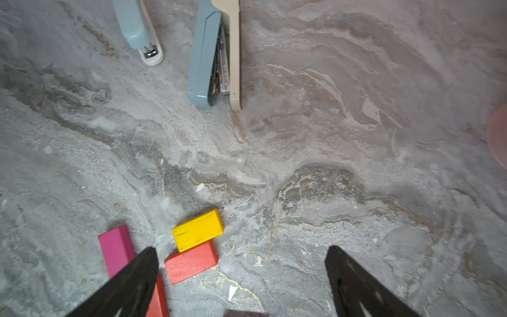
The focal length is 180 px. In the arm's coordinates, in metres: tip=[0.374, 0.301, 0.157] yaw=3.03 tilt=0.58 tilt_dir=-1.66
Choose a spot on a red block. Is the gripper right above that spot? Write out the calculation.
Red block: pixel (191, 262)
Spot straight below the gripper: (246, 211)
Offset right in the picture ≈ -0.067 m
Offset up in the picture ≈ -0.056 m
Picture right, in the arm's axes = (cos(yaw), sin(yaw)) = (cos(3.03), sin(3.03)) = (-0.994, 0.111)
Picture up, in the arm's axes = (-sin(yaw), cos(yaw)) = (-0.111, -0.994)
Move = offset right × picture right + offset up × picture up = -0.067 × (-0.994, 0.111) + (-0.056) × (-0.111, -0.994) = (0.073, 0.048) m
New position = tip + move = (0.374, 0.301) + (0.073, 0.048) = (0.447, 0.349) m
Distance to move = √(0.073² + 0.048²) = 0.087 m
Lined up (within 0.02 m)? 0.087 ≥ 0.02, so no
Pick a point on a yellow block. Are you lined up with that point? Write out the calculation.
Yellow block: pixel (203, 228)
Spot straight below the gripper: (246, 211)
Offset right in the picture ≈ -0.052 m
Offset up in the picture ≈ -0.017 m
Picture right, in the arm's axes = (cos(yaw), sin(yaw)) = (cos(3.03), sin(3.03)) = (-0.994, 0.111)
Picture up, in the arm's axes = (-sin(yaw), cos(yaw)) = (-0.111, -0.994)
Move = offset right × picture right + offset up × picture up = -0.052 × (-0.994, 0.111) + (-0.017) × (-0.111, -0.994) = (0.054, 0.011) m
New position = tip + move = (0.374, 0.301) + (0.054, 0.011) = (0.428, 0.312) m
Distance to move = √(0.054² + 0.011²) = 0.055 m
Lined up (within 0.02 m)? 0.055 ≥ 0.02, so no
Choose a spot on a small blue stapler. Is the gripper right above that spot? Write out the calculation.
Small blue stapler: pixel (214, 75)
Spot straight below the gripper: (246, 211)
Offset right in the picture ≈ -0.041 m
Offset up in the picture ≈ 0.159 m
Picture right, in the arm's axes = (cos(yaw), sin(yaw)) = (cos(3.03), sin(3.03)) = (-0.994, 0.111)
Picture up, in the arm's axes = (-sin(yaw), cos(yaw)) = (-0.111, -0.994)
Move = offset right × picture right + offset up × picture up = -0.041 × (-0.994, 0.111) + 0.159 × (-0.111, -0.994) = (0.023, -0.163) m
New position = tip + move = (0.374, 0.301) + (0.023, -0.163) = (0.397, 0.138) m
Distance to move = √(0.023² + (-0.163)²) = 0.165 m
Lined up (within 0.02 m)? 0.165 ≥ 0.02, so no
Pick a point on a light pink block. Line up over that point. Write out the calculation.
Light pink block: pixel (115, 241)
Spot straight below the gripper: (246, 211)
Offset right in the picture ≈ -0.161 m
Offset up in the picture ≈ -0.033 m
Picture right, in the arm's axes = (cos(yaw), sin(yaw)) = (cos(3.03), sin(3.03)) = (-0.994, 0.111)
Picture up, in the arm's axes = (-sin(yaw), cos(yaw)) = (-0.111, -0.994)
Move = offset right × picture right + offset up × picture up = -0.161 × (-0.994, 0.111) + (-0.033) × (-0.111, -0.994) = (0.164, 0.015) m
New position = tip + move = (0.374, 0.301) + (0.164, 0.015) = (0.538, 0.316) m
Distance to move = √(0.164² + 0.015²) = 0.165 m
Lined up to begin with (within 0.02 m)? 0.165 ≥ 0.02, so no
